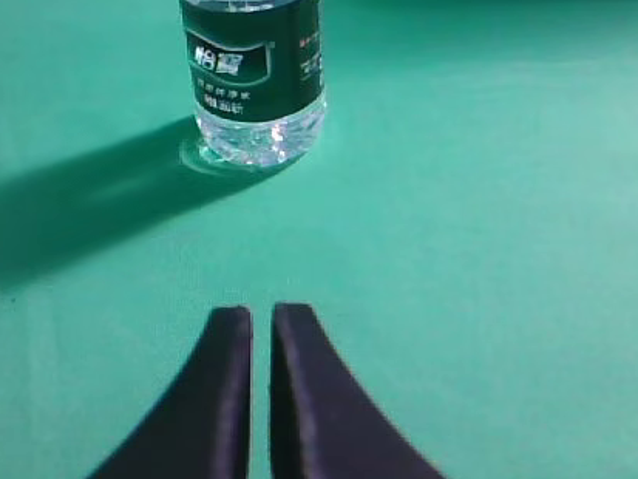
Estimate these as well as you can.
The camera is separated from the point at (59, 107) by 39cm.
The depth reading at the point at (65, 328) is 29cm.
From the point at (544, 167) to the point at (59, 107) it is 24cm.
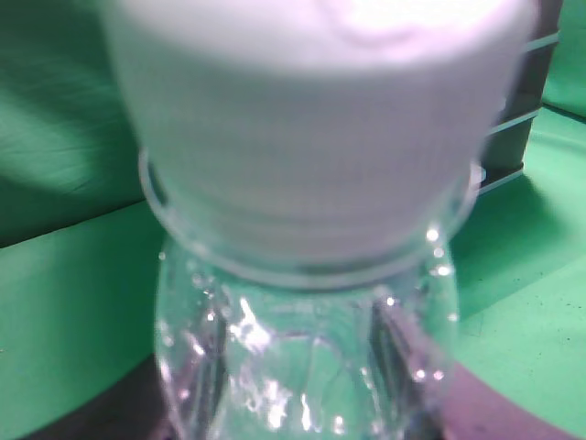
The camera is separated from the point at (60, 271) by 56cm.
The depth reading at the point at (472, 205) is 59cm.
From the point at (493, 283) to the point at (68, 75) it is 53cm.
